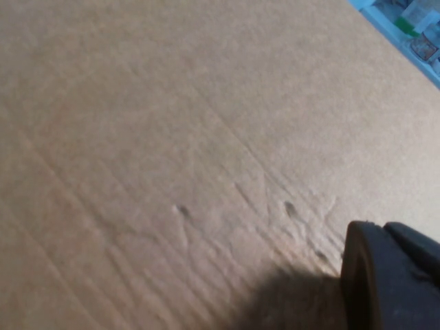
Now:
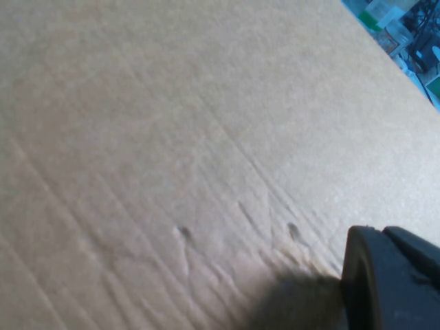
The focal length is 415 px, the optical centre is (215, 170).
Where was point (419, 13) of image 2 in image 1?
out of view
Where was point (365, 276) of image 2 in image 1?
on the gripper
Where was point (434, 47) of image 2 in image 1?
out of view
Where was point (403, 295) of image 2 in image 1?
on the gripper
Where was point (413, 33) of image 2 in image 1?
out of view
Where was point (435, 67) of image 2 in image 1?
out of view
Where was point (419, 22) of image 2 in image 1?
out of view
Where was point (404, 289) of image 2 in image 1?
on the gripper
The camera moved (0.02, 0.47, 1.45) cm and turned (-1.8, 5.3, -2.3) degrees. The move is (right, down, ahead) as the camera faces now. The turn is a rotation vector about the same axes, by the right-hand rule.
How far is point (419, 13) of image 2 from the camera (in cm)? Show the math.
In image 1: out of view, so can't triangulate
Estimated depth ≈ 110.1 cm
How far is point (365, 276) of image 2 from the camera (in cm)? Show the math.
In image 1: it moves with the camera, so can't triangulate
Estimated depth ≈ 9.4 cm
